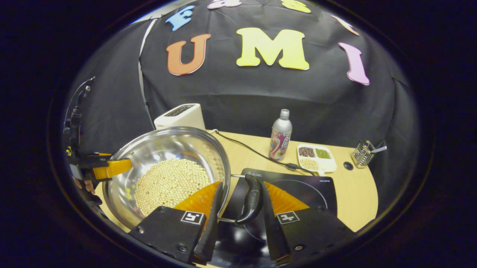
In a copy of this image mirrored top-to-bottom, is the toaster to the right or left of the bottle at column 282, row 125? Left.
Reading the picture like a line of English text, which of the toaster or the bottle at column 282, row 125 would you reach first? The toaster.
